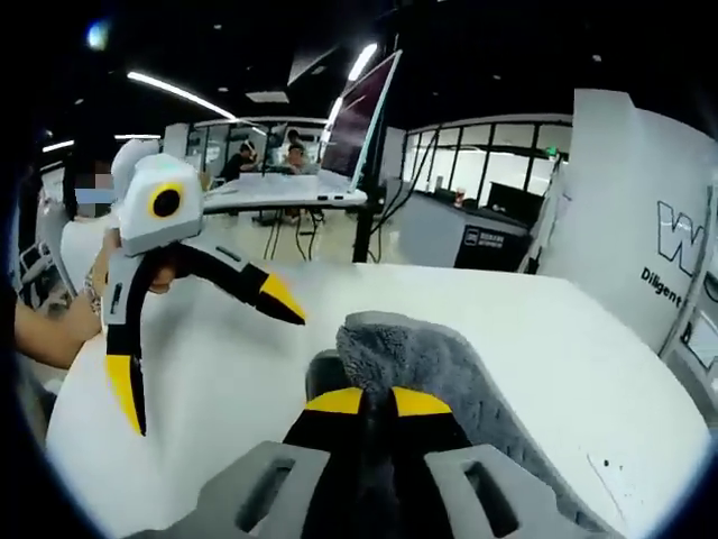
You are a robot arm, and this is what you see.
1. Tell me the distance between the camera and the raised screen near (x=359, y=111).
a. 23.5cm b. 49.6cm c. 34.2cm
c.
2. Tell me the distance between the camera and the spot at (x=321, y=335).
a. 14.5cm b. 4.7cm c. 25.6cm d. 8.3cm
c.
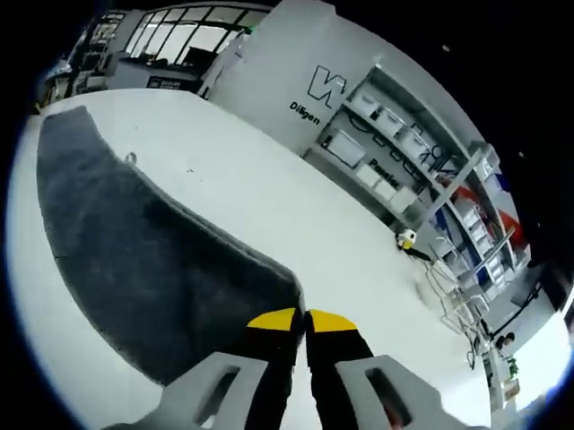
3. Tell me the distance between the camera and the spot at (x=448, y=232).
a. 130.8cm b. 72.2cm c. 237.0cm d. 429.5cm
c.
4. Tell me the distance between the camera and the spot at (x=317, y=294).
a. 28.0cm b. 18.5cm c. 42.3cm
a.
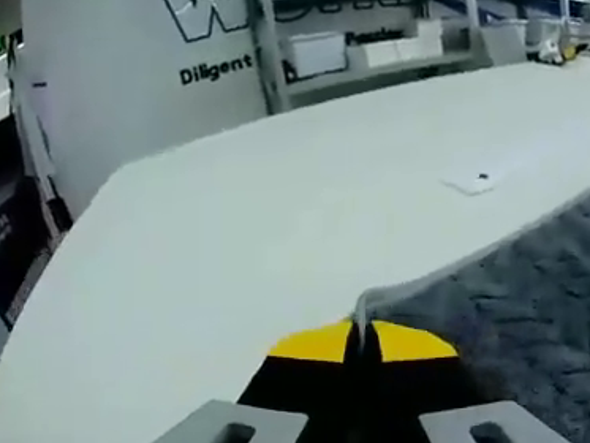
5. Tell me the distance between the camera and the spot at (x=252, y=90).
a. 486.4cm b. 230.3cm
b.
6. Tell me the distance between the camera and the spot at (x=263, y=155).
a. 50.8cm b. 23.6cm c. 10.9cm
a.
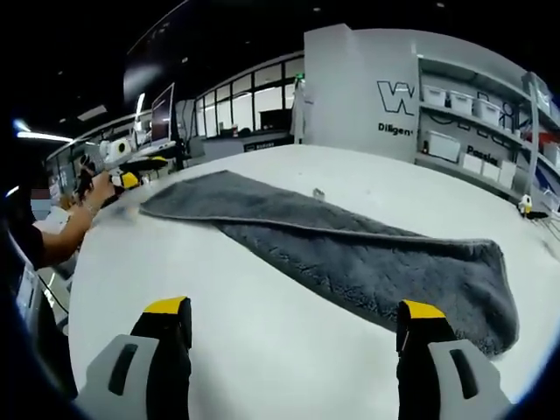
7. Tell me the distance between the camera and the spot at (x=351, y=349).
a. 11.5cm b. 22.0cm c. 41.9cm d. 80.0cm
a.
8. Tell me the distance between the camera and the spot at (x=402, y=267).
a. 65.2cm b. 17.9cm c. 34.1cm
b.
